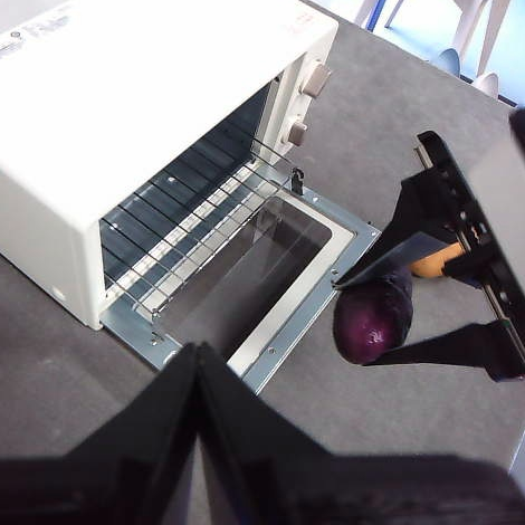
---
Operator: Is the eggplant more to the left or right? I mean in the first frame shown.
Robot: right
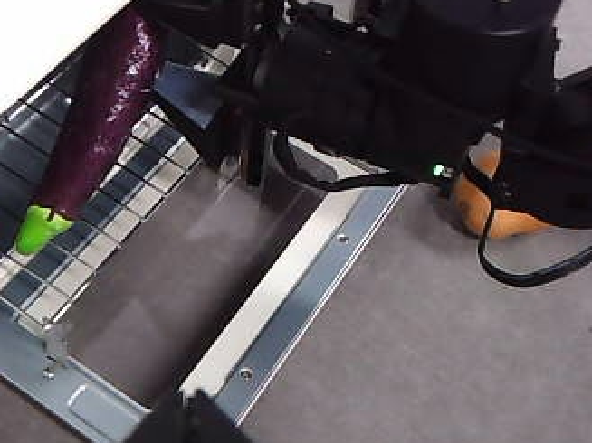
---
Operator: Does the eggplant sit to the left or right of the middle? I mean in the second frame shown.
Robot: left
